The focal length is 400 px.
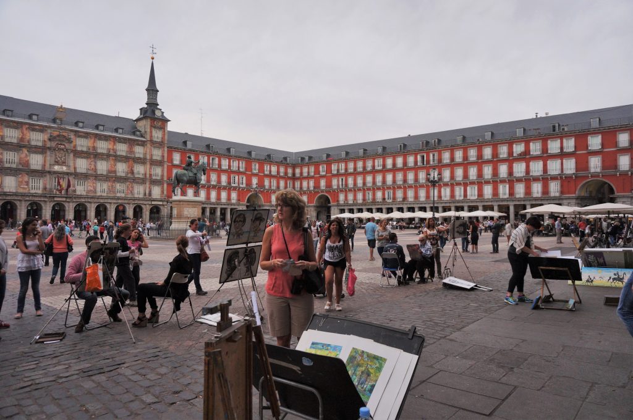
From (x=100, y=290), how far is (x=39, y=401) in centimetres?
235

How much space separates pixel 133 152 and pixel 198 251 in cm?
4895

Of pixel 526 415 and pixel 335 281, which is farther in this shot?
pixel 335 281

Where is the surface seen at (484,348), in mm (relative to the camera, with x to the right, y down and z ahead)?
(1865, 1536, 4383)

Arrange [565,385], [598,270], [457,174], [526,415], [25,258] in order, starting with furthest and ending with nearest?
[457,174] → [598,270] → [25,258] → [565,385] → [526,415]

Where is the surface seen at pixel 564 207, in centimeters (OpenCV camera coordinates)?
(1512, -13, 2412)

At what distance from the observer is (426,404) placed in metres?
3.06

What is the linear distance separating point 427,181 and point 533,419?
51760mm

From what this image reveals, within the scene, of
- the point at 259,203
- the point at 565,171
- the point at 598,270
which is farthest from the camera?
the point at 259,203

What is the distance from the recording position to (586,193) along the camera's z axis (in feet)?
143

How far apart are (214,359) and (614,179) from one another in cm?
5019

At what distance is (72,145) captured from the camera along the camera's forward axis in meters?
46.8

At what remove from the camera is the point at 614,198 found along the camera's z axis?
1575 inches

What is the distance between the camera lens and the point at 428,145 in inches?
2132

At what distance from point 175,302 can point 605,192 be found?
51.5 metres

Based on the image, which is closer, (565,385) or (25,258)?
(565,385)

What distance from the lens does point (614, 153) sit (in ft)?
133

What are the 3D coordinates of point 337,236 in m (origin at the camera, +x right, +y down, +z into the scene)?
(0.33, 0.43, 6.30)

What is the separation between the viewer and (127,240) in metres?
6.60

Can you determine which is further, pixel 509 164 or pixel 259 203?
pixel 259 203

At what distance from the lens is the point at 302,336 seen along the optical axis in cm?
247

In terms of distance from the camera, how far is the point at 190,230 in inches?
320

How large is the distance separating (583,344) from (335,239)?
3.44m
